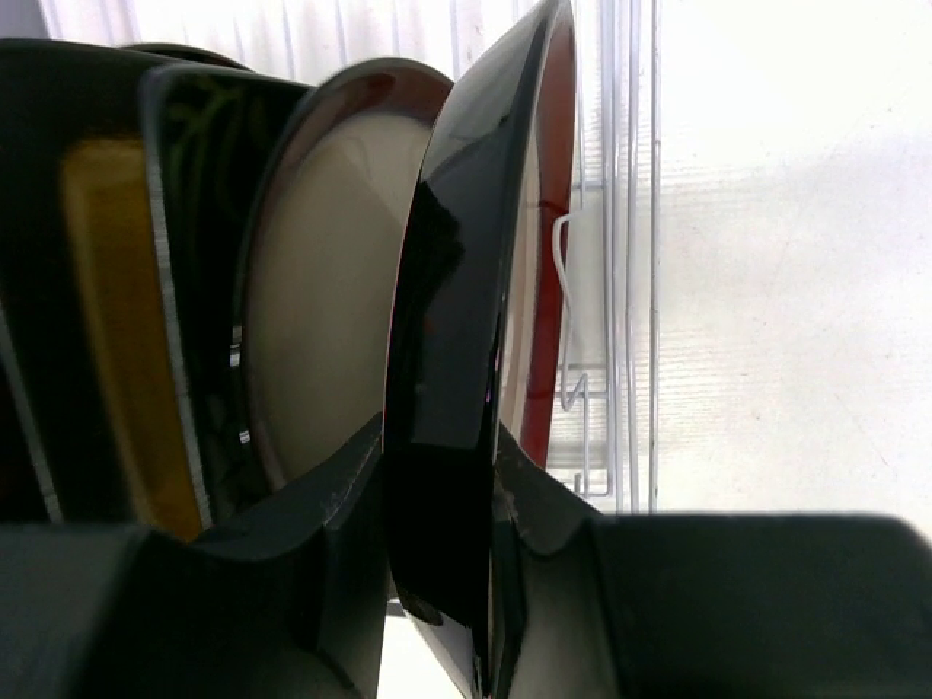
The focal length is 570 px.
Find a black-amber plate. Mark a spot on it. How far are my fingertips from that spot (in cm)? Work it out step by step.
Where the fingertips would meet: pixel (438, 423), depth: about 14.9 cm
Black-amber plate: pixel (214, 123), depth: about 14.0 cm
Ahead = object depth - fingertip depth = 14.0 - 14.9 = -0.9 cm
Right of the fingertips: about -5.5 cm
Down from the fingertips: about -7.5 cm
Distance = sqrt(ahead^2 + right^2 + down^2) = sqrt((-0.9)^2 + (-5.5)^2 + (-7.5)^2) = 9.3 cm
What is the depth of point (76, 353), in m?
0.157
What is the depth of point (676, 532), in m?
0.033
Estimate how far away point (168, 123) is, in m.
0.125
